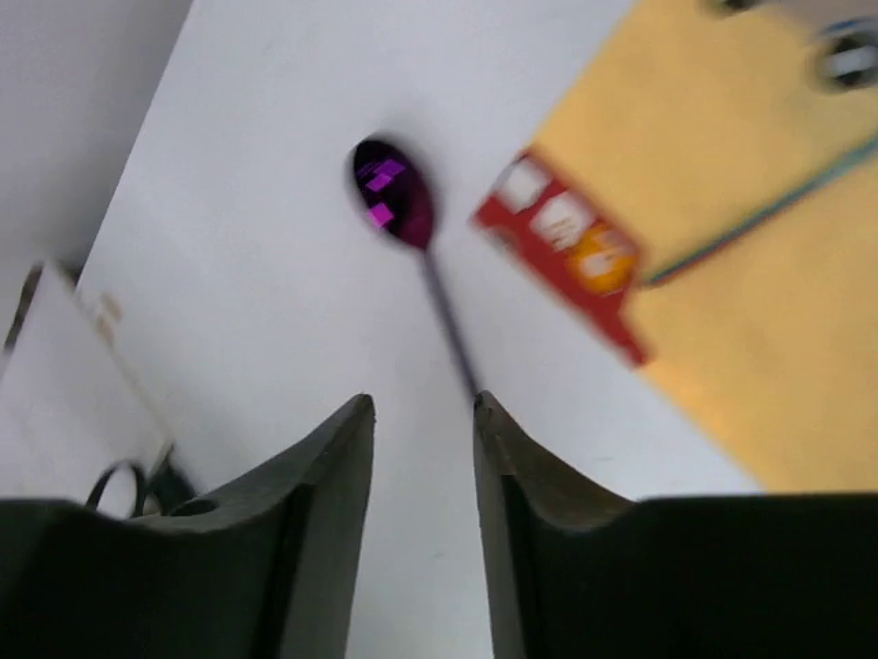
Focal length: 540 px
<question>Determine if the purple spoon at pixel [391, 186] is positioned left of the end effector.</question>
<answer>yes</answer>
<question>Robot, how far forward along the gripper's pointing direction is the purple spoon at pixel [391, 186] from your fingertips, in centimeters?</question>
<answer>12.4</answer>
